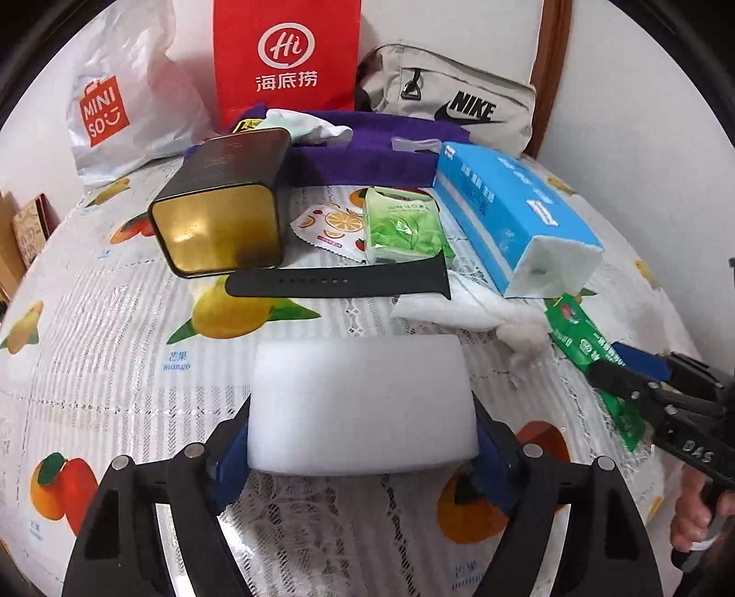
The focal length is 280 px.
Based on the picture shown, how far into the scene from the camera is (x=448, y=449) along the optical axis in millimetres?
83

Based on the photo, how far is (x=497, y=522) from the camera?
9.1cm

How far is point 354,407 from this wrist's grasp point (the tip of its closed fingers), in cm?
4.2

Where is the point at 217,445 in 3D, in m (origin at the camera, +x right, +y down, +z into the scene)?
(-0.045, 0.039, 0.073)

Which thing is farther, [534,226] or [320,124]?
[320,124]

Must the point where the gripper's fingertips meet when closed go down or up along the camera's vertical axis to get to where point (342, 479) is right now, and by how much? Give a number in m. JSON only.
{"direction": "down", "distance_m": 0.031}

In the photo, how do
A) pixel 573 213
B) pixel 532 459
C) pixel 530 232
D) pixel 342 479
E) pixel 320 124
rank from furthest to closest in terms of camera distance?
pixel 320 124 > pixel 573 213 > pixel 530 232 > pixel 342 479 > pixel 532 459

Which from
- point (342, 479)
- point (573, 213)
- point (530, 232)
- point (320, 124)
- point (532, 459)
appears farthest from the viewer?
point (320, 124)

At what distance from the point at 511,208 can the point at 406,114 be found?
348mm

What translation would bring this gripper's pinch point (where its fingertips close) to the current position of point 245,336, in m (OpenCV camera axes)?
(-0.061, -0.026, 0.010)

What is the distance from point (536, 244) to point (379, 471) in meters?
0.146

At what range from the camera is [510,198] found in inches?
6.23

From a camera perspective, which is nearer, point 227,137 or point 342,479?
point 342,479

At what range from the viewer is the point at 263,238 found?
0.156 meters

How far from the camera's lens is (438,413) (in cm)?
9.0

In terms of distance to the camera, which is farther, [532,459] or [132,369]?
[132,369]

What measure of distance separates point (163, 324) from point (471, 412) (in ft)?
0.549

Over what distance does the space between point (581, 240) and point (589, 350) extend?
2.94 inches

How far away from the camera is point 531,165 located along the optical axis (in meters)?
0.439

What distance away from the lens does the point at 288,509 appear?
0.092 metres

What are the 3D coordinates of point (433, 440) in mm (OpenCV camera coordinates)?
(23, 40, 85)

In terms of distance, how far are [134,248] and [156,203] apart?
0.335 ft

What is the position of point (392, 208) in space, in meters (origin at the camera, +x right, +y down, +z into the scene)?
(0.020, -0.074, 0.179)

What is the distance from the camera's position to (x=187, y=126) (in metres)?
0.290

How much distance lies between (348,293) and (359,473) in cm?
10.6

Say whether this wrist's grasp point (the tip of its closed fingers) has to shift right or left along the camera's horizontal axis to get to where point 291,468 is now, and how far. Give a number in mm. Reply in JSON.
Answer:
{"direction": "left", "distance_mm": 22}

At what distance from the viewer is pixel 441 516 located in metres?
0.094
